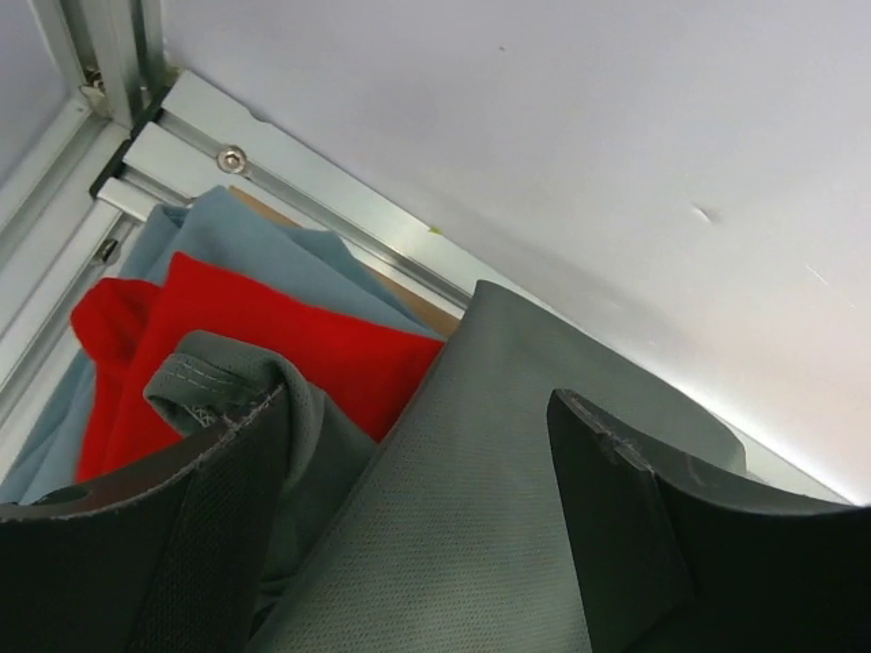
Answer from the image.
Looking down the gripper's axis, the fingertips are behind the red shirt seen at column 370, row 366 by 23 mm.
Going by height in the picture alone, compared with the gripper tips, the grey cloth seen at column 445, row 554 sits lower.
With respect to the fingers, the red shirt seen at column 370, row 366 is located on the left.
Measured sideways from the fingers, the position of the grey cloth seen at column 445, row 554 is 5 mm to the right.
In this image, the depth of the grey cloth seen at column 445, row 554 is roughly 146 mm.
